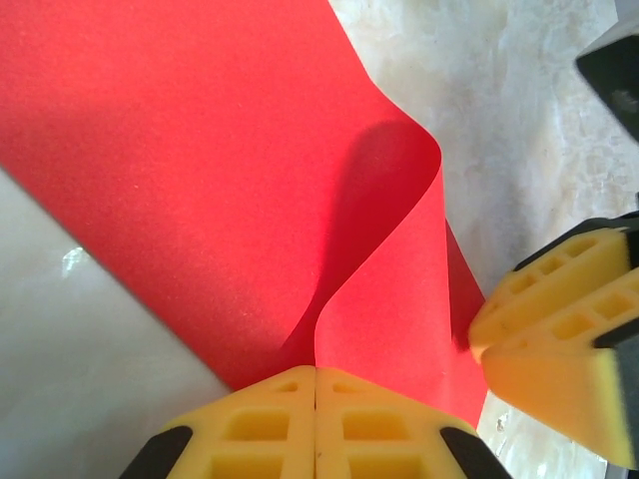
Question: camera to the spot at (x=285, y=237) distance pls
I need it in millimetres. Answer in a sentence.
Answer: Measured from the camera, the spot at (x=285, y=237) is 98 mm away.

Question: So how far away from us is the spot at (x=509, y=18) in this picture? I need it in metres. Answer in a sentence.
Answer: The spot at (x=509, y=18) is at a depth of 0.204 m.

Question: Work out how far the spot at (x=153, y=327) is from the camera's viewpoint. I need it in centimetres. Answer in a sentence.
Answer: The spot at (x=153, y=327) is at a depth of 7.6 cm.

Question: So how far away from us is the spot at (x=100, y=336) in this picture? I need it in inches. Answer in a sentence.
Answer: The range from the camera to the spot at (x=100, y=336) is 2.8 in.

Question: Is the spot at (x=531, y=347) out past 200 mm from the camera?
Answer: No

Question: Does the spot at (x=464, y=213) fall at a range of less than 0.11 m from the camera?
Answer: No

